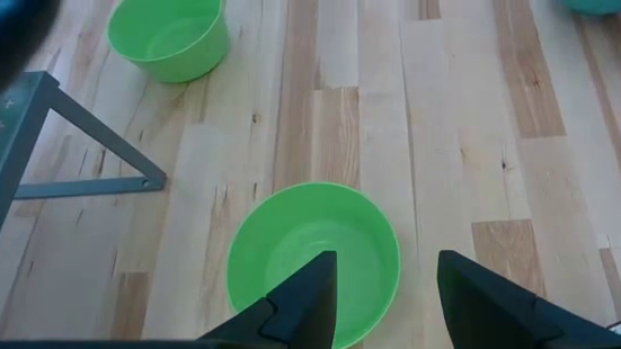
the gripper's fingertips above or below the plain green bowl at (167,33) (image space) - Below.
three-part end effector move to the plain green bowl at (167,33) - Left 0.226 meters, up 0.100 meters, forward 0.356 meters.
